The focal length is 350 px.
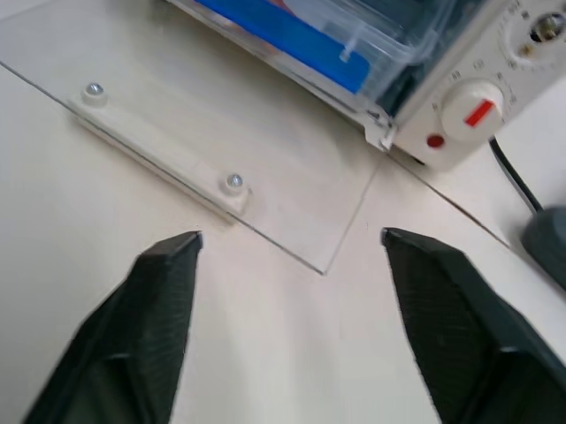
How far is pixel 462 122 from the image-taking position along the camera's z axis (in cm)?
24.0

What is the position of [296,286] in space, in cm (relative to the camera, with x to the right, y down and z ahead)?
(1.2, 4.8, 21.5)

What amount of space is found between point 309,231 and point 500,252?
0.16m

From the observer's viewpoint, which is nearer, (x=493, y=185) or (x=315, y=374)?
(x=315, y=374)

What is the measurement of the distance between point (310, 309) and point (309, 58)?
161 mm

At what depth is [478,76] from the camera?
0.22m

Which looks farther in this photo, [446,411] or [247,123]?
[247,123]

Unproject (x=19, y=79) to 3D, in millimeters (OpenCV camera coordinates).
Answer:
(-177, -89, 238)

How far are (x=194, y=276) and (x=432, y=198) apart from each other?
24.5 cm

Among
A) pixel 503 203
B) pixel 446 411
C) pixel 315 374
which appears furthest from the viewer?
pixel 503 203

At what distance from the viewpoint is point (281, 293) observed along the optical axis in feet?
0.69

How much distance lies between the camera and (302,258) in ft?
0.74

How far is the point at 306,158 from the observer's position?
0.894 ft

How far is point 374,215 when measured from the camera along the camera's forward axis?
0.26 metres

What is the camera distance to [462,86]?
0.23 m

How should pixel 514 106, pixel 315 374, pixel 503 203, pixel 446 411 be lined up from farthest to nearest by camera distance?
pixel 503 203 > pixel 514 106 > pixel 315 374 > pixel 446 411

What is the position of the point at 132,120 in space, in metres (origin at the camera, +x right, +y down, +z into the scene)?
(-0.095, -0.058, 0.229)

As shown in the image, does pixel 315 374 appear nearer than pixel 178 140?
Yes

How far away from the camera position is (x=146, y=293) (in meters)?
0.07

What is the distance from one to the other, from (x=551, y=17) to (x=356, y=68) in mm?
106

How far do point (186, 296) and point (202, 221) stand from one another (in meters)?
0.14

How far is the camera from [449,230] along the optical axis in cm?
27.5

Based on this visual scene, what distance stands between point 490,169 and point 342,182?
0.508 ft
